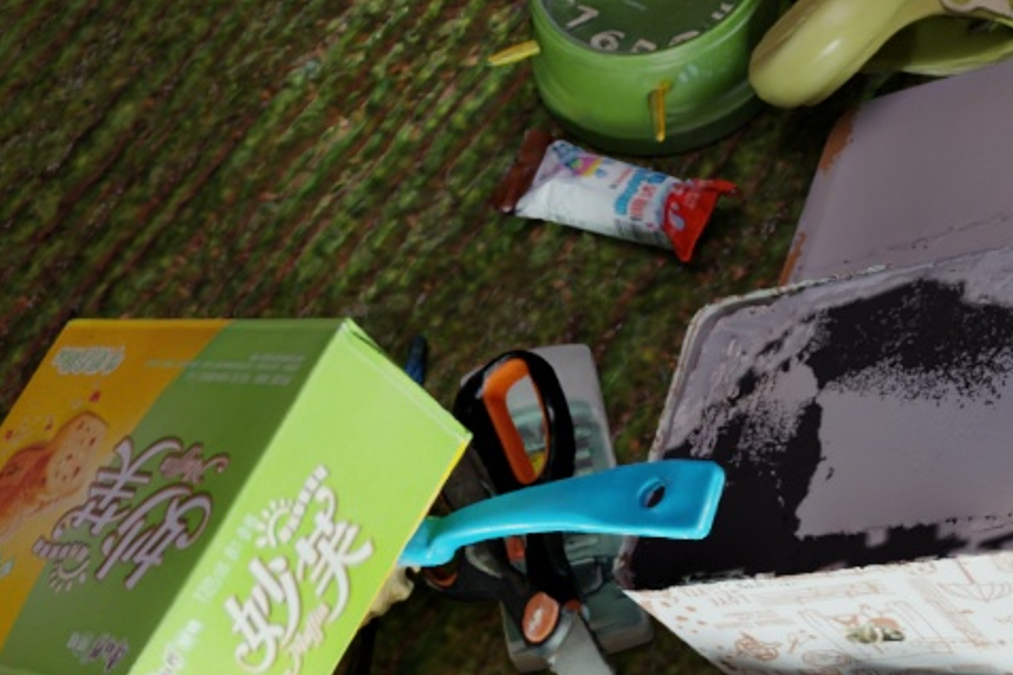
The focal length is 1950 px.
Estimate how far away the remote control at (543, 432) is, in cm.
76.6
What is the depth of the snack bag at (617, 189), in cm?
81.8
